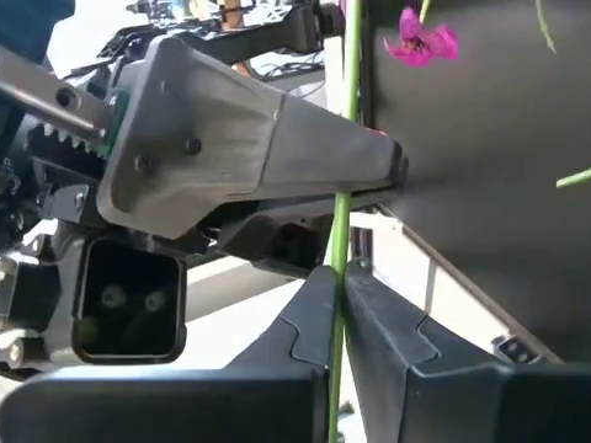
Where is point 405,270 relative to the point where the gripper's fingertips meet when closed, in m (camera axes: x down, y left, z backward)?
(0.085, -0.221, -0.738)

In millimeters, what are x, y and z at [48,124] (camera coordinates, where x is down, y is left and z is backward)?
(-28, 71, -117)

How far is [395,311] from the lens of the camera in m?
0.076

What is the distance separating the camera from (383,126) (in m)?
0.749

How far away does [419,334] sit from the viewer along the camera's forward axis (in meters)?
0.067

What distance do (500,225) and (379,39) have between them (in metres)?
0.360

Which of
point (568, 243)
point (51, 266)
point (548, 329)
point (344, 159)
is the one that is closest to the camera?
point (344, 159)

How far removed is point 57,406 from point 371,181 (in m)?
0.090

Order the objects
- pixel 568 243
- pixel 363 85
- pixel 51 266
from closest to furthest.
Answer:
pixel 51 266, pixel 568 243, pixel 363 85

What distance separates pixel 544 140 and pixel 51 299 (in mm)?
471

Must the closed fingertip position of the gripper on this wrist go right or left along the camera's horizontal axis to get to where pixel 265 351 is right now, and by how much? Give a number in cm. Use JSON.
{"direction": "left", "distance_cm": 1.8}

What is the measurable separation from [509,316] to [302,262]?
50.0cm

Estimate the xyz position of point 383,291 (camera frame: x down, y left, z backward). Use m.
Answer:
(0.015, -0.019, -0.086)

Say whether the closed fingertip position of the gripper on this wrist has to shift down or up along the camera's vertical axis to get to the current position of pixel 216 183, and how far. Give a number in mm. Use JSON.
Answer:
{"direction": "up", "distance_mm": 29}

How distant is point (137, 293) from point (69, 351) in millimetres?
30

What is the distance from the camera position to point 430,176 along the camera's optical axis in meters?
0.654

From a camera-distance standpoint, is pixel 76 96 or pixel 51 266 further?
pixel 51 266

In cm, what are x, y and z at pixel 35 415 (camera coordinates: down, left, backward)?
(1.6, 2.2, -3.4)

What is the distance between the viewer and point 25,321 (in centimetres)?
14.2

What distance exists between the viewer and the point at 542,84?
40.7 cm

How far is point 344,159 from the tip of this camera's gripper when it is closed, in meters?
0.035

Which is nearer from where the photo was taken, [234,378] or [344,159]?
[234,378]

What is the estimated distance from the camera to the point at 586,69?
36.0 cm

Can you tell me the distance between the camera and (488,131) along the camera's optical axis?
1.641ft

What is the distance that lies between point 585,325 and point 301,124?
0.500m

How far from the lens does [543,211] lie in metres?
0.457

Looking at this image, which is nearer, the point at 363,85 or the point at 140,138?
the point at 140,138
